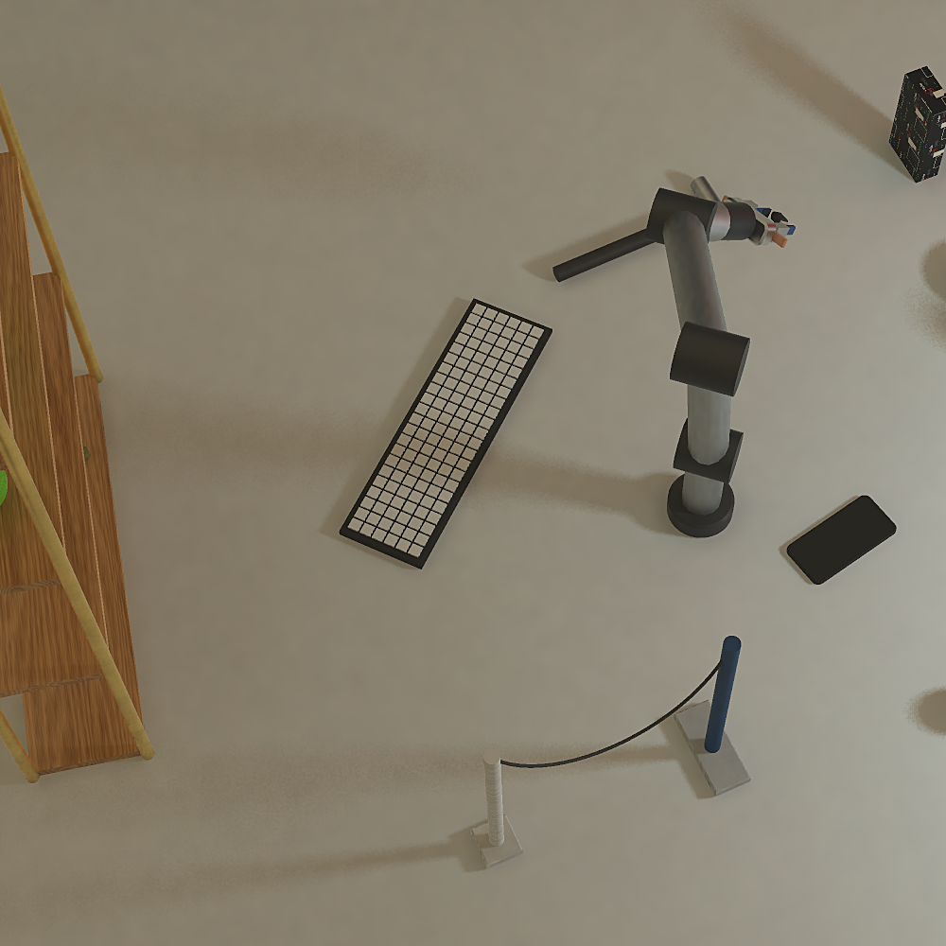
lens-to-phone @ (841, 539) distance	2.92 meters
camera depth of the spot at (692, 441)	2.71 meters
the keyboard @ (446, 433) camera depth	3.01 meters
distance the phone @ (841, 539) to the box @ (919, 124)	0.67 meters
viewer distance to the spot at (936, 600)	2.88 meters
